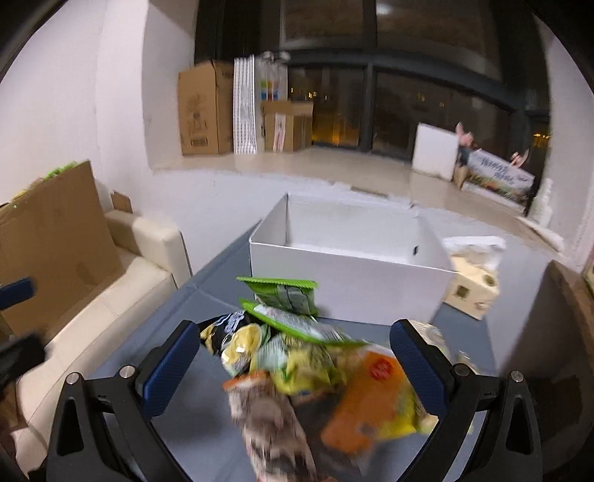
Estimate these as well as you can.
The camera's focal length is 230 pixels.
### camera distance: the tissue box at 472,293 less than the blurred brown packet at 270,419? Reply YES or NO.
NO.

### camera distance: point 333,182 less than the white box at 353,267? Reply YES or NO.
NO.

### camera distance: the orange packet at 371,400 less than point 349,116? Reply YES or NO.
YES.

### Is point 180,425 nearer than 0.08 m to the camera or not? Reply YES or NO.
NO.

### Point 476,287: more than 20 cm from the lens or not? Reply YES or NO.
YES.

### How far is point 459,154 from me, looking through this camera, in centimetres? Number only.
58.5

